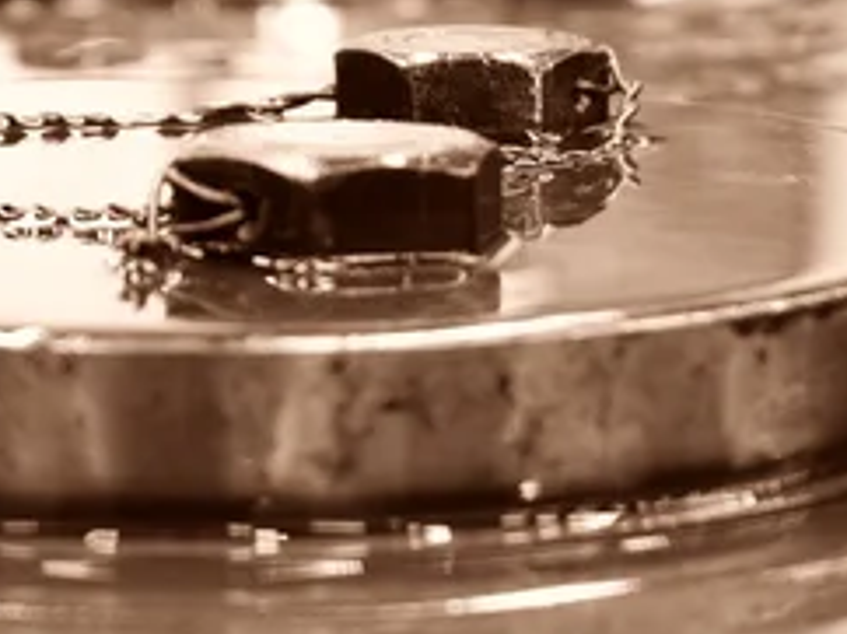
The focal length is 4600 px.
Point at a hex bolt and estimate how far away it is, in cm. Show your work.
Pixel: (334, 190)
Opposite edges: (162, 194), (498, 190)
Size in pixels = √((498 - 162)² + (194 - 190)²) = 336 px
True size ≈ 4.4 cm
Depth = focal length × true size / size in pixels = 4600 × 4.4 / 336 = 60.2 cm
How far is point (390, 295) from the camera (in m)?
0.592
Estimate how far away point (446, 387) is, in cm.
57.0
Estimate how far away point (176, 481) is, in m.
0.570
